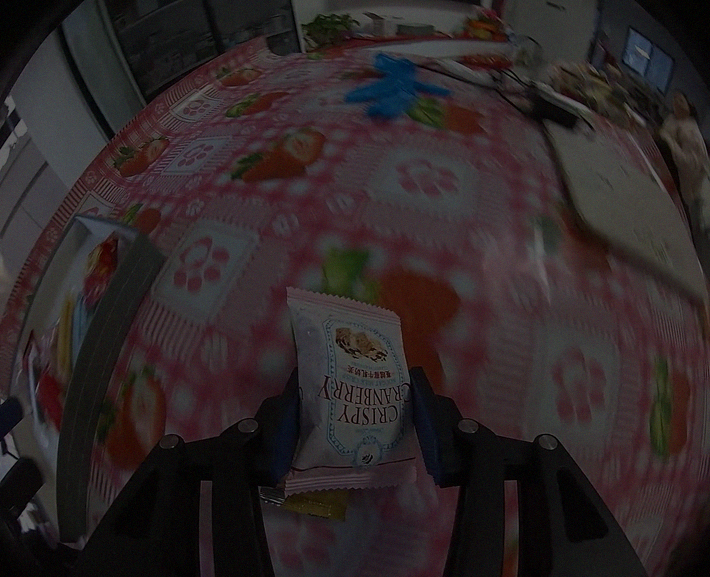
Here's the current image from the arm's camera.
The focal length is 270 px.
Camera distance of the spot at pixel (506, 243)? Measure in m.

About 0.155 m.

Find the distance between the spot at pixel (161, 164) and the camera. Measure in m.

About 0.242 m.

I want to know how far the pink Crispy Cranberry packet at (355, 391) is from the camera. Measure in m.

About 0.090 m.

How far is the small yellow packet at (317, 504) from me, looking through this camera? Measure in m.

About 0.098 m.

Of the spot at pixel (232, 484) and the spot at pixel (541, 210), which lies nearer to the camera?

The spot at pixel (232, 484).

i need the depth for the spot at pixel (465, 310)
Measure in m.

About 0.139 m.

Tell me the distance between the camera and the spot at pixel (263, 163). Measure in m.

About 0.207 m.

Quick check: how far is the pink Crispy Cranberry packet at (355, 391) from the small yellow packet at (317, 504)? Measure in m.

About 0.063 m.

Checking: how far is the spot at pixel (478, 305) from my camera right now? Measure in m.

About 0.140 m.

